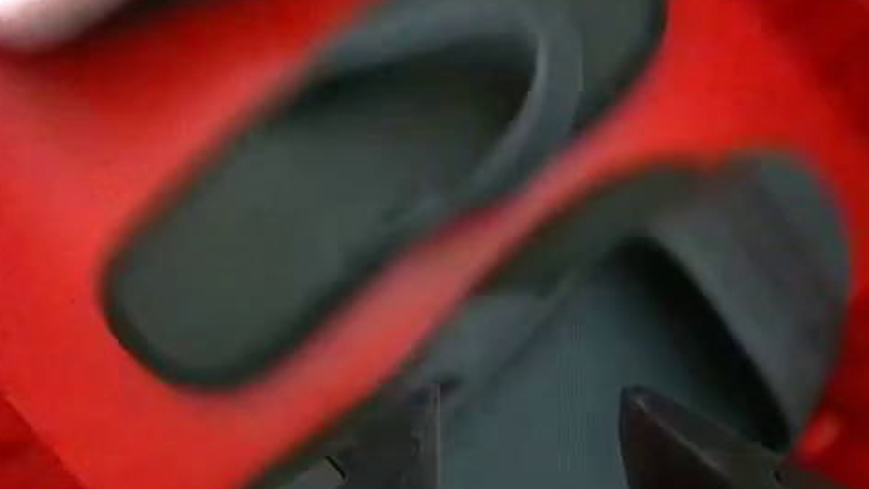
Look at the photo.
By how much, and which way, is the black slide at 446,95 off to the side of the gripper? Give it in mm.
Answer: About 23 mm left, I think.
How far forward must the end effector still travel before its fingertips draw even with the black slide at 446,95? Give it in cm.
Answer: The black slide at 446,95 is 19.5 cm ahead.
